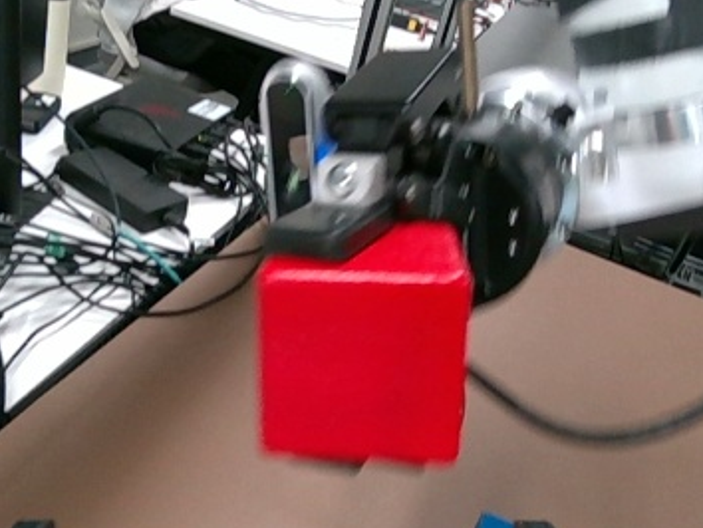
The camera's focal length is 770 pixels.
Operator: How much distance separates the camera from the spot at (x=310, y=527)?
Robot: 27.1 in
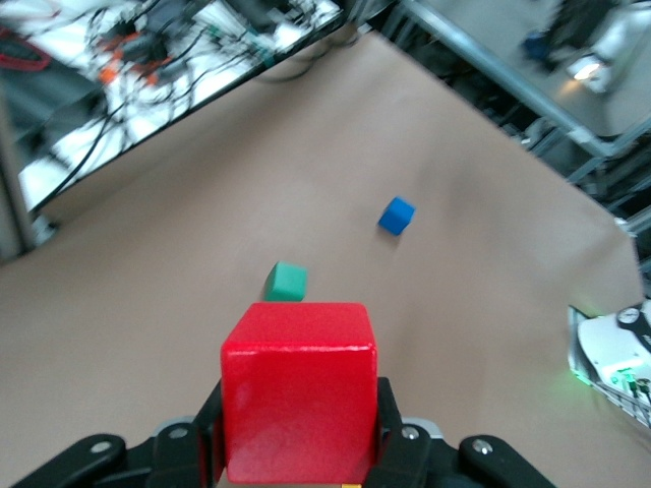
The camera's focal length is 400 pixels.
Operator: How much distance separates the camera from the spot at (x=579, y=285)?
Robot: 41.0 in
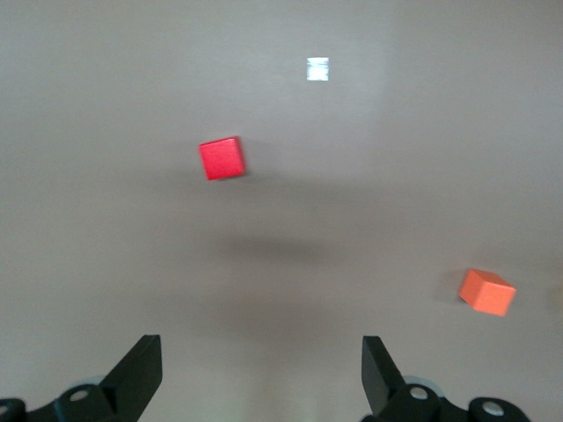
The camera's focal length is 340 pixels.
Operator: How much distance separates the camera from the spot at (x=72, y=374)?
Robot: 23.7 in
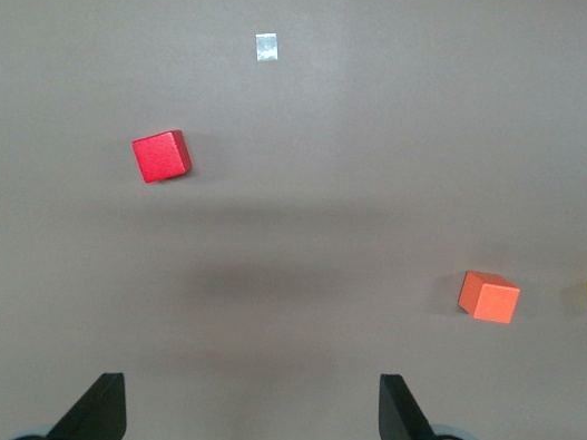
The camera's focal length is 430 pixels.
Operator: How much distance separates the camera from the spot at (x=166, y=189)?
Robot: 21.3 in
